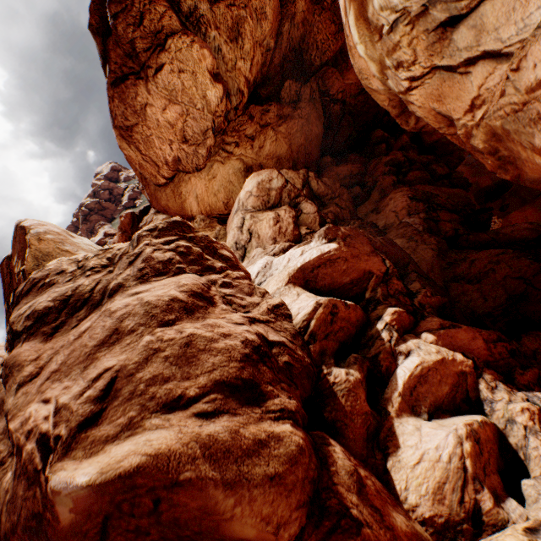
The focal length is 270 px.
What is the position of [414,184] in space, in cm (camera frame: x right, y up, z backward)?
(1648, 981, -3092)

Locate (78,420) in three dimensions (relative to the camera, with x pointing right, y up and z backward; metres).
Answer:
(-5.48, -4.27, -7.71)

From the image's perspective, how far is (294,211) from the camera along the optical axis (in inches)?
994

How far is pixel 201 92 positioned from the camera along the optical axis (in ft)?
78.1

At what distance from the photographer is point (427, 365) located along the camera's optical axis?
10719mm

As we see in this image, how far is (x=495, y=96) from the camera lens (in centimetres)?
853

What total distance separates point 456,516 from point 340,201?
2718 centimetres

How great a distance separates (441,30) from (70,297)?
18397mm

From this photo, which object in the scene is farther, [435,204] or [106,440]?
[435,204]

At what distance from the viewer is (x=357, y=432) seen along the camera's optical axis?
10172 millimetres

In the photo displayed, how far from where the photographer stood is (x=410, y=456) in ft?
30.4

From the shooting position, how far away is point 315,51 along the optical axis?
1064 inches

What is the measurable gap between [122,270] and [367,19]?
54.5 feet

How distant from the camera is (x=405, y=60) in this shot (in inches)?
444

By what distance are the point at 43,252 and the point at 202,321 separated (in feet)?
77.6

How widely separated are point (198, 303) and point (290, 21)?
93.2 ft

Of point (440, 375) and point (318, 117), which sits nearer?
point (440, 375)

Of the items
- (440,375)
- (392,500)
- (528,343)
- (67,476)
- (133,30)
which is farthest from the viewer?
(133,30)

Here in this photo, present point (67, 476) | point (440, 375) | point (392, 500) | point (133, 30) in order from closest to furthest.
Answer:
point (67, 476) < point (392, 500) < point (440, 375) < point (133, 30)

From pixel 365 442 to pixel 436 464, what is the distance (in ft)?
7.60

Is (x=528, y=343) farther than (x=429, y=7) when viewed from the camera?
Yes

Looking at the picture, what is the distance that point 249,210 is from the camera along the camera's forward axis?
25406mm

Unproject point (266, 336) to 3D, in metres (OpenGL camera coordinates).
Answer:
(-0.15, -2.63, -10.86)
